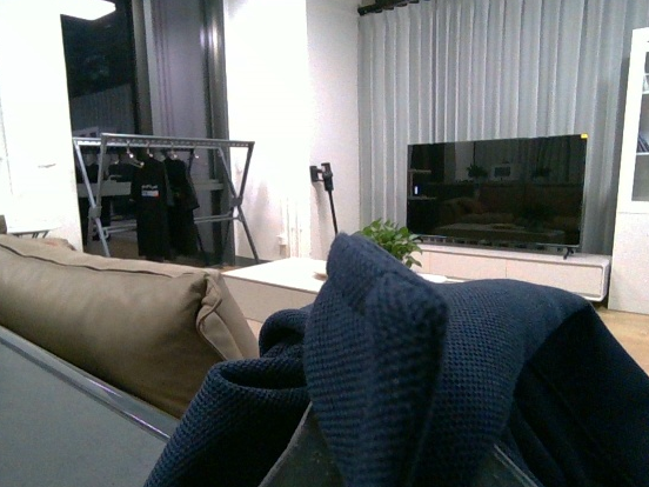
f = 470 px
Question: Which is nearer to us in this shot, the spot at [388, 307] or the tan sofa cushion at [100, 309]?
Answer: the spot at [388, 307]

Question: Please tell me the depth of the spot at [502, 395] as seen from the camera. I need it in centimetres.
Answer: 7.0 cm

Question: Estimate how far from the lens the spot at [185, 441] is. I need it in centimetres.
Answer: 8.2 cm

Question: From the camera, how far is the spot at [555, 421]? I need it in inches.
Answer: 5.2 in

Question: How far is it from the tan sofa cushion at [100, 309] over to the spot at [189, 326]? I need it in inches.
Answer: 7.1 in

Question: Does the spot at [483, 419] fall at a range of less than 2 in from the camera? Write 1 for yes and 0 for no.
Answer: 0

